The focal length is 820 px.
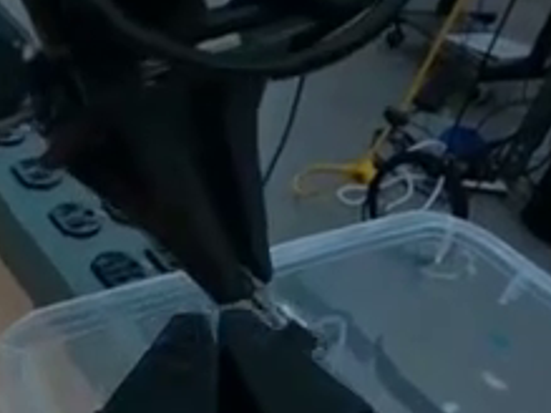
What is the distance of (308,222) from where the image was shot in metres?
2.199

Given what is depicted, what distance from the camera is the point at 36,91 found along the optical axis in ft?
0.791

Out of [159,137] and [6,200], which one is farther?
[6,200]

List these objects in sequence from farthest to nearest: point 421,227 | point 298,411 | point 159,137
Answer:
point 421,227, point 159,137, point 298,411

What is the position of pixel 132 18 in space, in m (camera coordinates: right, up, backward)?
(-0.044, 0.058, -0.248)

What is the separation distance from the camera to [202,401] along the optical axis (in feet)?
0.251

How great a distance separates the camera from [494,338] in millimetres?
398

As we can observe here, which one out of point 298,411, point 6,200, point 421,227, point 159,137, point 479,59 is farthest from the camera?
point 479,59

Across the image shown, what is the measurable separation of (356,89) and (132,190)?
2765 millimetres

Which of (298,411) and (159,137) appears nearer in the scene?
(298,411)

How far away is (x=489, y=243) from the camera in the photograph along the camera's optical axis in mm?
398

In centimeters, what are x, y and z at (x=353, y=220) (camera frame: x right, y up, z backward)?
(19.7, -3.7, -226.8)

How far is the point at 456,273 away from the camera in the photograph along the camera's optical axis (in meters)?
0.404

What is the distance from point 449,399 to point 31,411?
24.2cm

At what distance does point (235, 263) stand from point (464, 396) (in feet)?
0.617

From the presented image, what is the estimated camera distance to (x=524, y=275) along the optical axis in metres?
0.388

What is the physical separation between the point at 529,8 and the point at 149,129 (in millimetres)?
3579

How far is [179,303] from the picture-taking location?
30.2 cm

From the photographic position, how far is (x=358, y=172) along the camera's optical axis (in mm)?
2376

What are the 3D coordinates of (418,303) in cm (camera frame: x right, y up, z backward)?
(6.7, -4.7, -41.5)

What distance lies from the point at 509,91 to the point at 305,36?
9.485 ft

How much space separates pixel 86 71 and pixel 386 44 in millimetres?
3283
